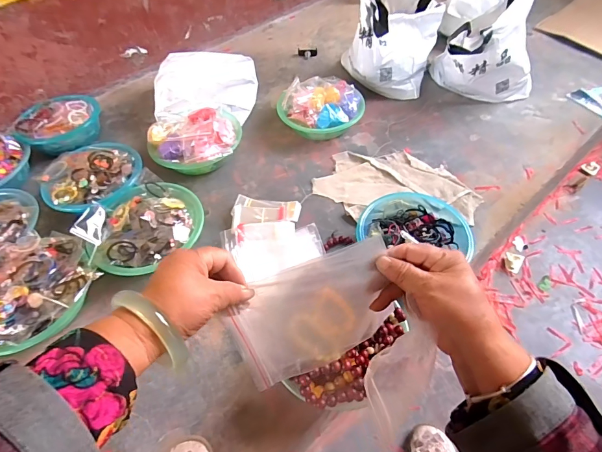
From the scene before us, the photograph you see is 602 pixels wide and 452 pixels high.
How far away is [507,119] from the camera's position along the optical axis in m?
1.075

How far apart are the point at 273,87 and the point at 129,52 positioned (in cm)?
49.2

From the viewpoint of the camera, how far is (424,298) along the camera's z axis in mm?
311

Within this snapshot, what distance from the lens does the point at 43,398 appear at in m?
0.207

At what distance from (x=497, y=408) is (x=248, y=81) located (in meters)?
1.113

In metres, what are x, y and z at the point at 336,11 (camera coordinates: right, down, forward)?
(0.165, -0.998, 1.700)

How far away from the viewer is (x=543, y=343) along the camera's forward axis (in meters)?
0.855

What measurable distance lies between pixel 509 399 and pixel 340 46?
53.45 inches

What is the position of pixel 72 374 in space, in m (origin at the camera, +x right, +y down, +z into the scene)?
(-0.140, 0.091, 0.224)

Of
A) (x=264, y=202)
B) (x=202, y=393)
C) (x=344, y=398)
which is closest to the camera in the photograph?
(x=344, y=398)

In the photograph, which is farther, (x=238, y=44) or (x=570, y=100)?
(x=238, y=44)

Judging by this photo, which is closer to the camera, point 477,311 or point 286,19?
point 477,311

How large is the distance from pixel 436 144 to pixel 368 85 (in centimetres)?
30.2

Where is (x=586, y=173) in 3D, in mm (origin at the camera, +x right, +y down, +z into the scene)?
(933, -173, 1193)

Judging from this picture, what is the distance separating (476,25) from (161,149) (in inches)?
39.07

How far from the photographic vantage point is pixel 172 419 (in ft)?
2.020

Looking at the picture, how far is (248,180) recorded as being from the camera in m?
0.946

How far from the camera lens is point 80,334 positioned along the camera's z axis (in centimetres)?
24.7

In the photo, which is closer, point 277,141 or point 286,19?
point 277,141

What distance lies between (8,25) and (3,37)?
3.4 cm

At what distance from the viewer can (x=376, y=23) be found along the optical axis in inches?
41.30

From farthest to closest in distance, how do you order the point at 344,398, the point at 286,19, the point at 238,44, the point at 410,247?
the point at 286,19 > the point at 238,44 > the point at 344,398 > the point at 410,247

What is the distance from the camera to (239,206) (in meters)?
0.841
